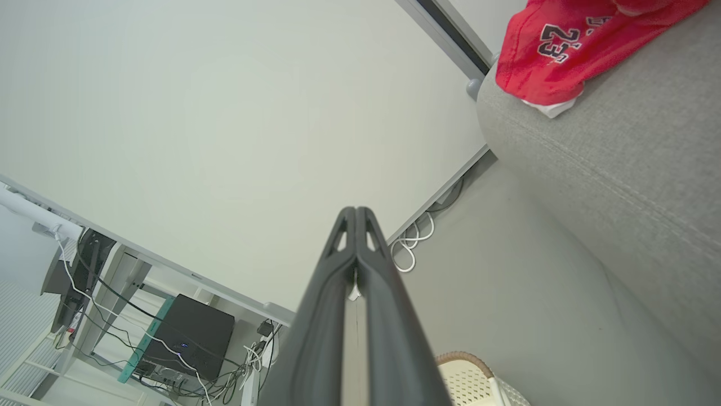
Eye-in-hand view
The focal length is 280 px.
Estimate the camera's range to the spot at 521,142.
about 12.4 inches
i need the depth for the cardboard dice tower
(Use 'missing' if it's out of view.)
missing
Point to the black computer tower. (Use 'missing' if it's out of view.)
186,341
